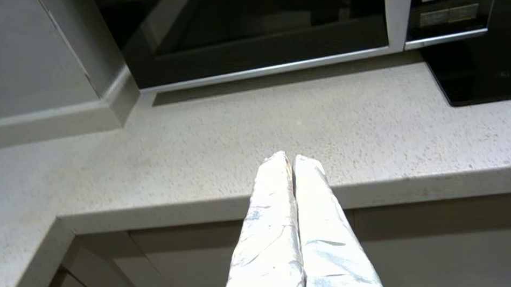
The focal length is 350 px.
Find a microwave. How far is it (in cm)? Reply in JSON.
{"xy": [202, 36], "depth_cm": 48.4}
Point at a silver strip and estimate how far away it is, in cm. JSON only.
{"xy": [426, 42], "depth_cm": 45.5}
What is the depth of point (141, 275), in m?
0.544
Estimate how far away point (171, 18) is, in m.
0.469
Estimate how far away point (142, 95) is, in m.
0.608
